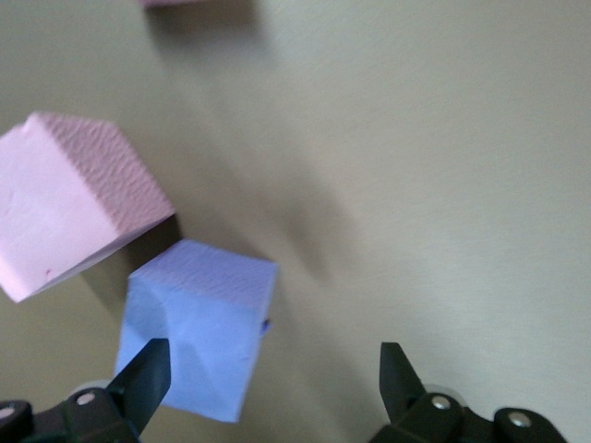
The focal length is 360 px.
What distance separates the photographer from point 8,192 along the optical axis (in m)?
0.15

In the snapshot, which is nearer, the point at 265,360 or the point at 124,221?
the point at 124,221

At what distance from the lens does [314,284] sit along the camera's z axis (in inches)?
8.34

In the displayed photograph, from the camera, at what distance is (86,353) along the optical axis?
0.23 meters

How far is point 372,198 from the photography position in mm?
199

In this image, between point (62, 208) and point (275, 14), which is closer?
point (62, 208)

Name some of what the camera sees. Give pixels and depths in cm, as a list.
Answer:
- pink block (69, 197): 14.8 cm
- purple block (199, 323): 15.7 cm

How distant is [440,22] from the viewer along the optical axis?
0.18m

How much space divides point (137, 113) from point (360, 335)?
7.18 inches

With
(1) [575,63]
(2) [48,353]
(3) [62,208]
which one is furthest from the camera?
(2) [48,353]

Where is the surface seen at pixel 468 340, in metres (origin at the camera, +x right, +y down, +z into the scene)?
(0.102, 0.069, 0.212)

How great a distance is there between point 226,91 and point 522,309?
0.684 feet

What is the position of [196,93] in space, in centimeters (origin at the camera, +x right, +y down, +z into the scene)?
(-5.6, -7.2, 19.4)

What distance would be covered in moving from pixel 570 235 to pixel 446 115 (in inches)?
3.81

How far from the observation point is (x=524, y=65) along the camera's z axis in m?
0.18

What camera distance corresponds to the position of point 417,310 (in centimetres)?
21.1

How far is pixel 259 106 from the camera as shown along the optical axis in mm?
193

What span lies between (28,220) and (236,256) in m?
0.10
